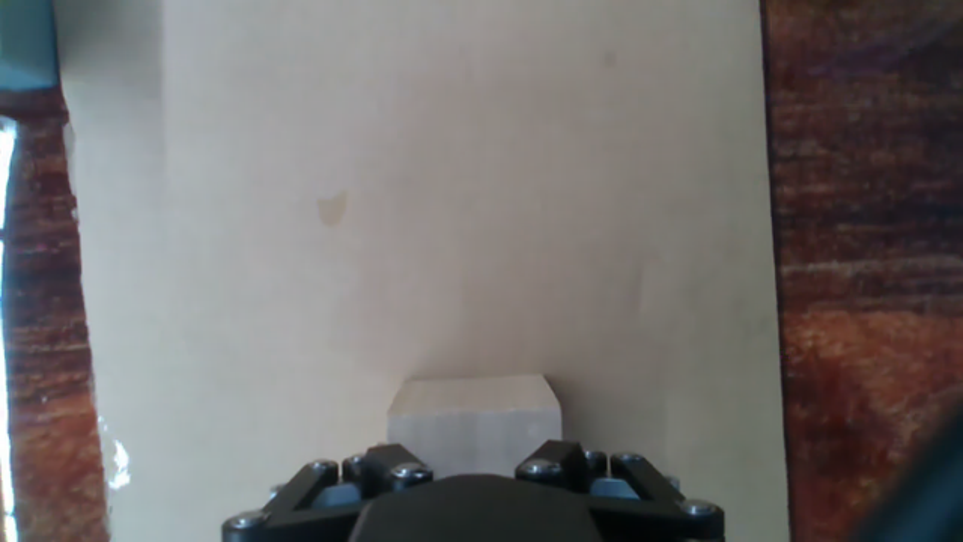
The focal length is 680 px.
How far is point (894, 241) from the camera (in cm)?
30.0
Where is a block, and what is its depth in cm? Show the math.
Pixel: (470, 422)
Edges: (388, 431), (559, 423)
Size in pixels = √((559 − 388)² + (431 − 423)²) = 171 px
True size ≈ 5.0 cm
Distance = focal length × true size / size in pixels = 680 × 5.0 / 171 = 19.9 cm
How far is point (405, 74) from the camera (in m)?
0.286
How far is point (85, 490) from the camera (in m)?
0.287
